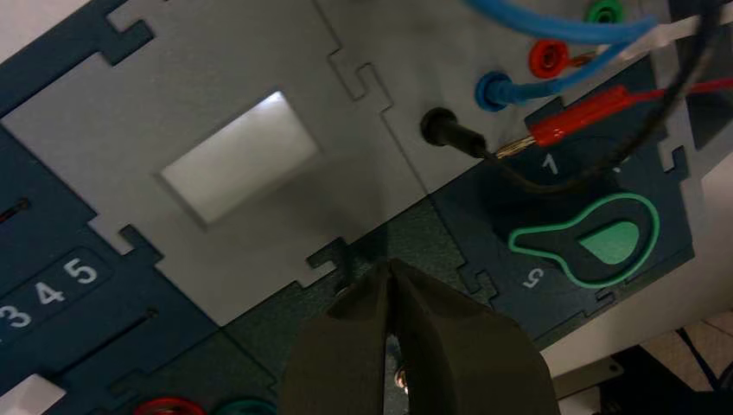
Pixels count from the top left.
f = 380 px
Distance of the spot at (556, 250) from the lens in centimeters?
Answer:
The camera is 14.3 cm from the spot at (556, 250).
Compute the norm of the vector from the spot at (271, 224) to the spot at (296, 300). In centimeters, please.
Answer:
They're about 3.5 cm apart.
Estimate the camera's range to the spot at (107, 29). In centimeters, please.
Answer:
It's 10.8 cm away.
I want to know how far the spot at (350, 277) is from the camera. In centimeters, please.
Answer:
I'd say 15.4 cm.
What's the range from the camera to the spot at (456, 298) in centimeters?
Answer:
10.0 cm or so.
